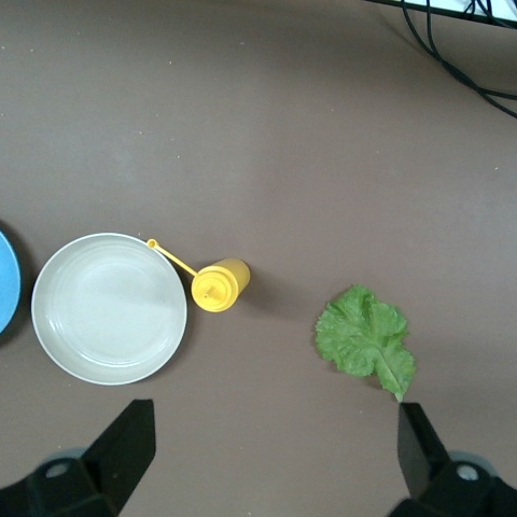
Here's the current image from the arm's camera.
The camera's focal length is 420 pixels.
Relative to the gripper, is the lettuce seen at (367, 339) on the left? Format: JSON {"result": false}
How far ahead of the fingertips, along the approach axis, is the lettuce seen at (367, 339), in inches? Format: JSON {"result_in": 15.5}
